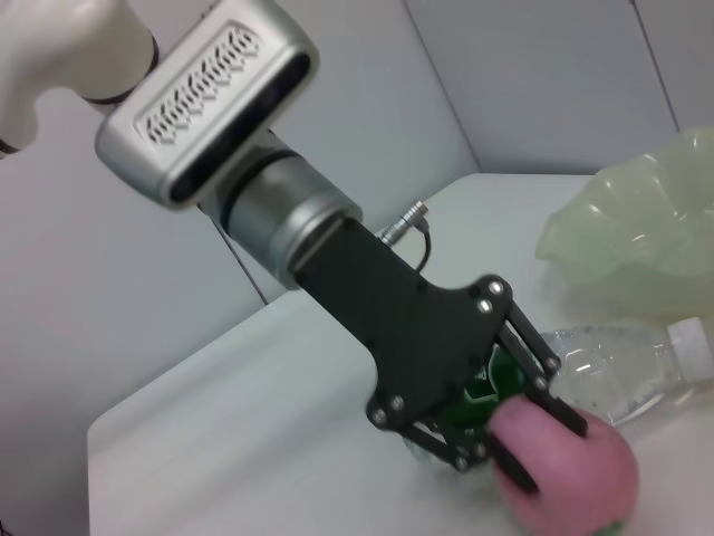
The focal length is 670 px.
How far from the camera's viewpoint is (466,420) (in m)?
0.385

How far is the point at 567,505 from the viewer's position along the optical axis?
0.284 meters

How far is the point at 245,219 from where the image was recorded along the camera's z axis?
330mm

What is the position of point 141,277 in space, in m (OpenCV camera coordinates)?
(-0.275, 0.010, 0.835)

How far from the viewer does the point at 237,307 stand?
888 mm

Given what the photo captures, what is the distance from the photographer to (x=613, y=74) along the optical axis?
24.56 inches

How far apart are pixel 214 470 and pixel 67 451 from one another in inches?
13.76

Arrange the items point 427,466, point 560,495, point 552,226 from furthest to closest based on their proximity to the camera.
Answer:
point 552,226 → point 427,466 → point 560,495

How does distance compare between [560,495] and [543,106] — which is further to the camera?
[543,106]

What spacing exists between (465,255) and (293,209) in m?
0.418

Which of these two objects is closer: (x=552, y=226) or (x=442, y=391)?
(x=442, y=391)

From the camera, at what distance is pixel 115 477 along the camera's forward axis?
0.649m

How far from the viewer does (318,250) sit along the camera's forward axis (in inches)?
12.79

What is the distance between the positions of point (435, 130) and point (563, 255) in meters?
0.474

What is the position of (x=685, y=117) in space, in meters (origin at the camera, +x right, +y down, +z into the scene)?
(0.273, -0.129, 0.580)

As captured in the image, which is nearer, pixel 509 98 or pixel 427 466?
pixel 427 466

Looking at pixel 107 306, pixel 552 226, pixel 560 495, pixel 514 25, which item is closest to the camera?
pixel 560 495

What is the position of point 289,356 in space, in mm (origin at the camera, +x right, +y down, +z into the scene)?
(-78, 91, 705)

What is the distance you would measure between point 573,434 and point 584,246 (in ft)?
0.873

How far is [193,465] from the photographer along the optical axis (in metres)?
0.596

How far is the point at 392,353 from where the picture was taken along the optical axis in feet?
1.027

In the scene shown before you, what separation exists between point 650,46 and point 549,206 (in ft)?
0.645

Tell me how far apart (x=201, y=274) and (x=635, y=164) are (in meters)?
0.536
